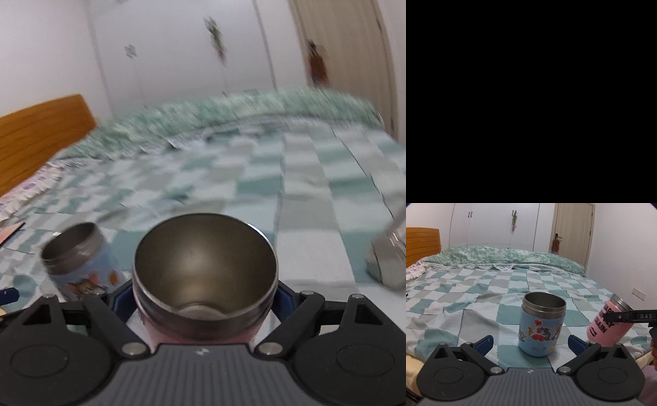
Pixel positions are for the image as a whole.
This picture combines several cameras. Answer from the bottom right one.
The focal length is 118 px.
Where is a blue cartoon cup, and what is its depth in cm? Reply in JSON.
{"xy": [542, 324], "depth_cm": 18.5}
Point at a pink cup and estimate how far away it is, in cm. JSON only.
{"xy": [608, 324], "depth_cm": 17.9}
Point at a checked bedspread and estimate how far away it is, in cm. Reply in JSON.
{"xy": [468, 299], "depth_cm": 39.8}
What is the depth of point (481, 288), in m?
0.512
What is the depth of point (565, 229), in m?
1.876
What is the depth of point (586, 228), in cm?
186.6
